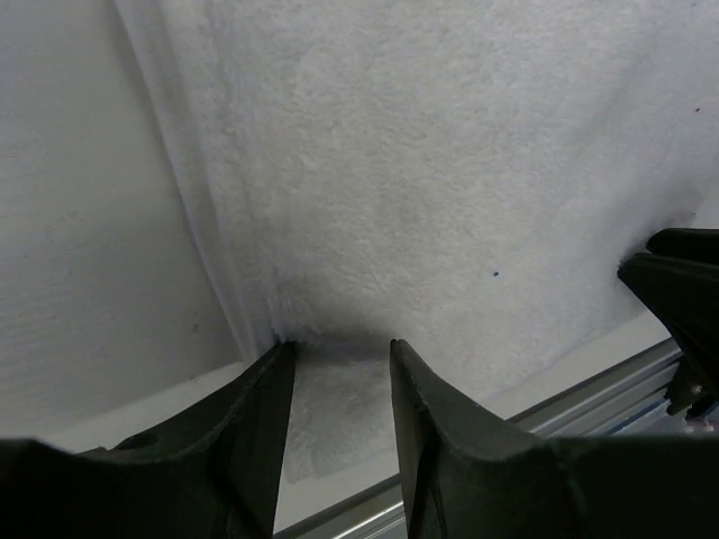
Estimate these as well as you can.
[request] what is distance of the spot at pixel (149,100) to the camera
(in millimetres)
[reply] approx. 102 mm
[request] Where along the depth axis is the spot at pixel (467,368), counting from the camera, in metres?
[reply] approx. 0.174 m
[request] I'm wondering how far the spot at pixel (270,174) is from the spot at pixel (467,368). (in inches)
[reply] approx. 4.3 in
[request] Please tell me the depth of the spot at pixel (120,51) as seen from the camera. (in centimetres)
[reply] approx. 9.5 cm
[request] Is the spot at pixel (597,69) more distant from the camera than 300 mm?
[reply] no
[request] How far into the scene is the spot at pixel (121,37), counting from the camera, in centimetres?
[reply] approx. 9.4 cm
